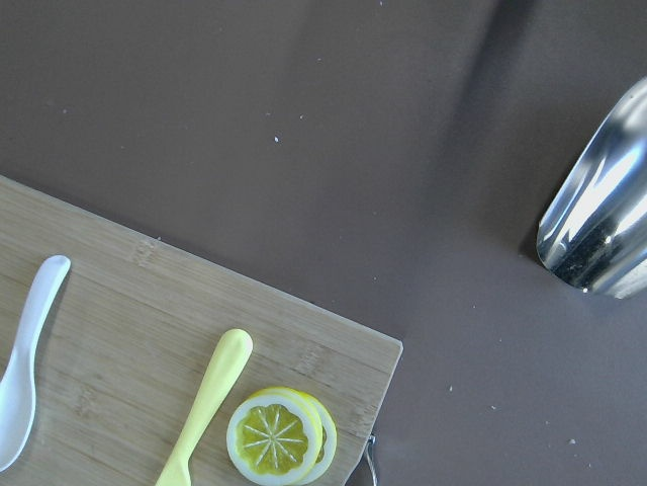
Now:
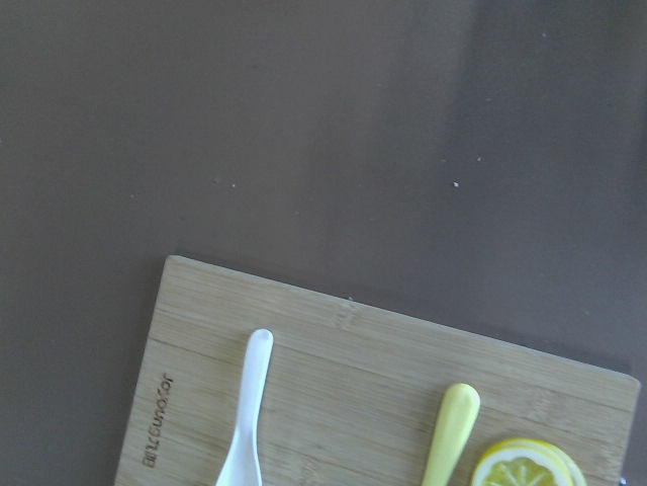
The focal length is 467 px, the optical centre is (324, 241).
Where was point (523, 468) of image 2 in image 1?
[277, 414]
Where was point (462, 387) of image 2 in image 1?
[237, 332]
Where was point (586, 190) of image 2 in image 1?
[391, 161]
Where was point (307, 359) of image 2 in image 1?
[101, 290]
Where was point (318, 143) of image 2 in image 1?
[152, 80]
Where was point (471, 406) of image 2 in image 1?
[242, 351]
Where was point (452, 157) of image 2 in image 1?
[275, 112]
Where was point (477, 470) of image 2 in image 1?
[235, 412]
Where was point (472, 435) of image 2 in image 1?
[242, 381]
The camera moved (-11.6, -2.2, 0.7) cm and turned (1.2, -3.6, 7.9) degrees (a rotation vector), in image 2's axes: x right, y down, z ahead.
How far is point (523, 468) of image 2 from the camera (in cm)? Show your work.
Match in image 1: (277, 414)
Lens distortion: small
Corrected for the turn = (277, 414) rotated by (-1.2, 3.6, -7.9) degrees = (331, 428)
Parallax in x = 331 - 523 = -192 px
Pixels from centre = 331 - 324 = 7 px
Depth = (focal length * move right - pixels from centre * move ahead) / parallax = (467 * (-11.6) - 7 * 0.7) / (-192) = (-5417.2 - 4.9) / (-192) = -5422.1 / (-192) = 28.2 cm
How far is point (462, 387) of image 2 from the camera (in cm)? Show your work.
Match in image 1: (237, 332)
Lens distortion: small
Corrected for the turn = (237, 332) rotated by (-1.2, 3.6, -7.9) degrees = (281, 350)
Parallax in x = 281 - 462 = -181 px
Pixels from centre = 281 - 324 = -43 px
Depth = (focal length * move right - pixels from centre * move ahead) / parallax = (467 * (-11.6) - (-43) * 0.7) / (-181) = (-5417.2 - (-30.1)) / (-181) = -5387.1 / (-181) = 29.8 cm
